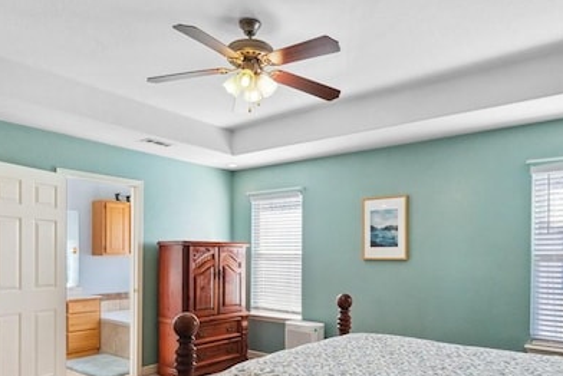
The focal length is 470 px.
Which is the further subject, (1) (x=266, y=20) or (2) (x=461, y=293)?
(2) (x=461, y=293)

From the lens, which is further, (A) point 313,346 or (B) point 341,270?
(B) point 341,270

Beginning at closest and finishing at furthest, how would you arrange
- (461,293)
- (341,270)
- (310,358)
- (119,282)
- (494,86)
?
(310,358) → (494,86) → (461,293) → (341,270) → (119,282)

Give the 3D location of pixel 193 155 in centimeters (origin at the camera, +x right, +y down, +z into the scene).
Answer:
(-100, -36, 541)

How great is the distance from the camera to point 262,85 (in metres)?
2.85

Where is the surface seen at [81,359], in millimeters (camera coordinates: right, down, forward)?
(-2469, 2121, 5737)

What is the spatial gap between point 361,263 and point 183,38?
3.02 meters

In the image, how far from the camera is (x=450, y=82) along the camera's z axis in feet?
12.6

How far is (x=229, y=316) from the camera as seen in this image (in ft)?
17.1

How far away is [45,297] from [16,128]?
1513mm

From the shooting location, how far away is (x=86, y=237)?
703 cm

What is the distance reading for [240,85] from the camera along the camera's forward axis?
111 inches

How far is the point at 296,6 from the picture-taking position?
107 inches

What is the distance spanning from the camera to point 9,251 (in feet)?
12.7

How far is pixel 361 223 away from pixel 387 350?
2275 millimetres

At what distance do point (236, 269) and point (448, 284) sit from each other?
92.4 inches

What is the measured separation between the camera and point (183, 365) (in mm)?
2421

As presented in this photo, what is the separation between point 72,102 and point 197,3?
1756 mm

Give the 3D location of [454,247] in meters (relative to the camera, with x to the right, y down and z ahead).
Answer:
(1.61, 0.56, 4.37)

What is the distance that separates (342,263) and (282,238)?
906 mm

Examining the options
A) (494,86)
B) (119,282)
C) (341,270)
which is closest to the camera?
(494,86)

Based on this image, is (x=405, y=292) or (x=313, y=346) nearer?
(x=313, y=346)

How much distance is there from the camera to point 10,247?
153 inches
